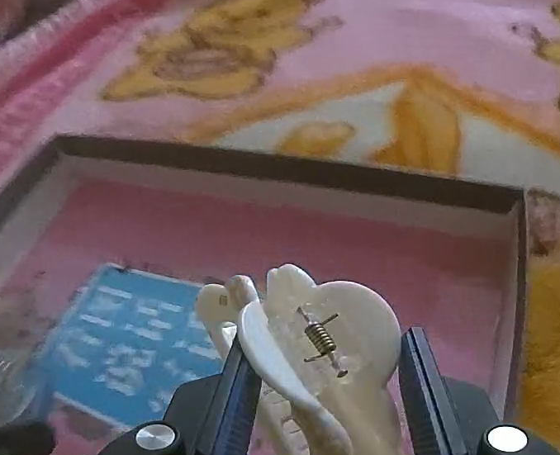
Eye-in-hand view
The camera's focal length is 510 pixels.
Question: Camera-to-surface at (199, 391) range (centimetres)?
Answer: 9.5

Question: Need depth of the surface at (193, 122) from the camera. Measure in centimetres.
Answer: 36.5

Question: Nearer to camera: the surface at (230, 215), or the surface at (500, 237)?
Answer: surface at (500, 237)

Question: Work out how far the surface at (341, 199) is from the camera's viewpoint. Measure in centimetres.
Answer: 26.3

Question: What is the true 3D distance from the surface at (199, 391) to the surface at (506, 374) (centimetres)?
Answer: 13.0

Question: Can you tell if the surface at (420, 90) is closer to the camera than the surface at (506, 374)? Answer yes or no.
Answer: no

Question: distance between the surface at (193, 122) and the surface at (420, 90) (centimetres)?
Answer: 16.7

